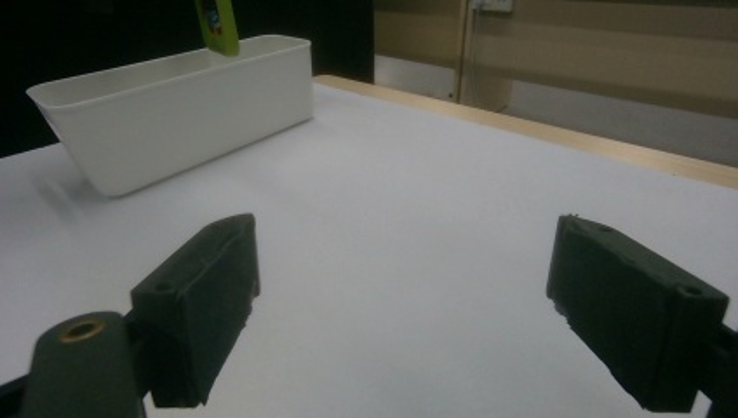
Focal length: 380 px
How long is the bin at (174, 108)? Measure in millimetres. I'd say 255 millimetres.
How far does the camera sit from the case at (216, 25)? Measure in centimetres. I'd say 39.1 centimetres.
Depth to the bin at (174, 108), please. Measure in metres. Estimated at 0.363 metres.
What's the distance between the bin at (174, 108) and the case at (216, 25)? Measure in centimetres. About 10.3 centimetres.
